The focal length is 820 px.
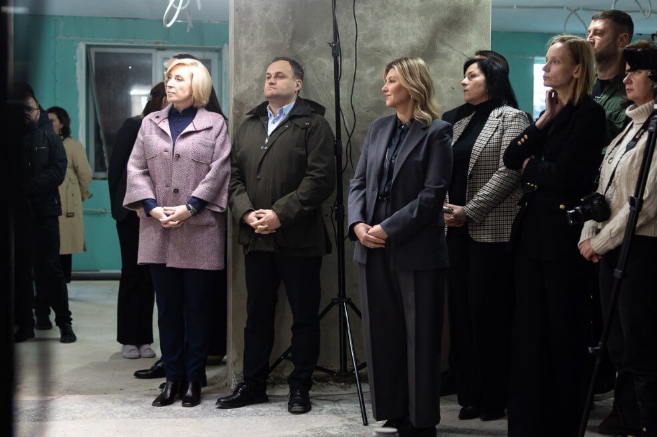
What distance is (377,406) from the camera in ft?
9.26

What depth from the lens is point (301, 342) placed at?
11.1ft

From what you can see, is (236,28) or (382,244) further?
(236,28)

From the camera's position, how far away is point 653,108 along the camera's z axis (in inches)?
85.5

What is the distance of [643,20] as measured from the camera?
8.28 metres

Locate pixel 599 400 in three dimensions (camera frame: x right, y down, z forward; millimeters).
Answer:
(1169, 785, 3509)

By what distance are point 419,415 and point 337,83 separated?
55.4 inches

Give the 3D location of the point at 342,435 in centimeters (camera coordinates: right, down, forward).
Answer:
(5, 78, 294)

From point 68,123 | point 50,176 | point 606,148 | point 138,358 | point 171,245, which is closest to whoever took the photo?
point 50,176

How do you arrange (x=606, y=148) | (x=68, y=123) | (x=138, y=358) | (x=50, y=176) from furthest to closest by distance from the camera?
(x=68, y=123), (x=138, y=358), (x=606, y=148), (x=50, y=176)

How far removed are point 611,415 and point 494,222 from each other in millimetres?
837

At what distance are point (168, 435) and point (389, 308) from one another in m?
0.93

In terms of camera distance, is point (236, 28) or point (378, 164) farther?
point (236, 28)

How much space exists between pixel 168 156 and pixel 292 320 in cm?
92

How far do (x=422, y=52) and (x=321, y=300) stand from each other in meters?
1.22

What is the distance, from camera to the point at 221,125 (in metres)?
3.54

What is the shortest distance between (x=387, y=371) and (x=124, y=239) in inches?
73.6

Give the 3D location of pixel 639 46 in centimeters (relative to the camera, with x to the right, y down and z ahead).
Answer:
(96, -53, 250)

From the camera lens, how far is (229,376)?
3712 mm

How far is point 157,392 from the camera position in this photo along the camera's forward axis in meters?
3.64

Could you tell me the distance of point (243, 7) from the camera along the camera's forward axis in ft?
12.0

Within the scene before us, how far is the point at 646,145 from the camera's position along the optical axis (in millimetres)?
2114
